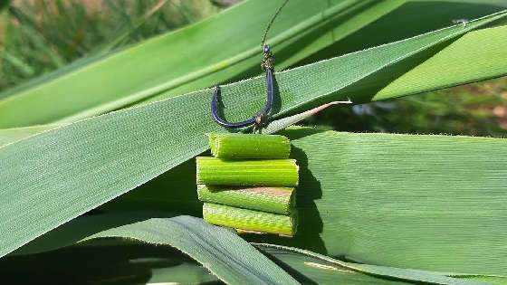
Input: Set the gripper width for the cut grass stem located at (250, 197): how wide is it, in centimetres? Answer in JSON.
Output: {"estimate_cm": 0.6}
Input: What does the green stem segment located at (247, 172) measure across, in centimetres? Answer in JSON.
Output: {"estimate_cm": 0.7}
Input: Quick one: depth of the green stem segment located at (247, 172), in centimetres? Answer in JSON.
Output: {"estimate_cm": 21.9}
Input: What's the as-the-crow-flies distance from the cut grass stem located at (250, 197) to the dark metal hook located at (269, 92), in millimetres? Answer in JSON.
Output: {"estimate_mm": 30}
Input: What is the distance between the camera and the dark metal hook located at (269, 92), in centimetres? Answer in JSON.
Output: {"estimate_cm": 22.4}
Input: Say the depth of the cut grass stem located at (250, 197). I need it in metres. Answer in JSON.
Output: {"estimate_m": 0.220}
